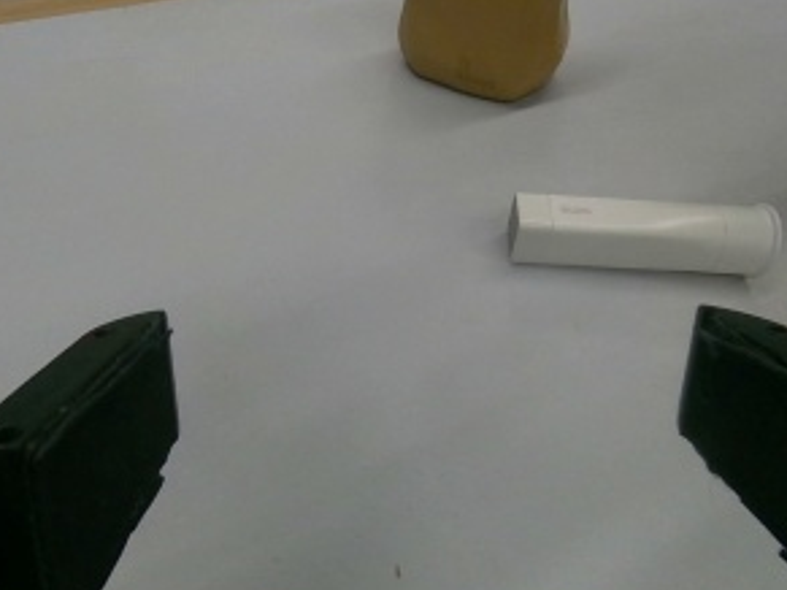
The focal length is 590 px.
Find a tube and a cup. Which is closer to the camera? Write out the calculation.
Tube: pixel (642, 231), depth ≈ 20.2 cm
Cup: pixel (482, 28), depth ≈ 26.4 cm
Comparison: 20.2 < 26.4
Closer: tube
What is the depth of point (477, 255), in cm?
21.9
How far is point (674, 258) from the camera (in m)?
0.205
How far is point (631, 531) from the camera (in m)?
0.153
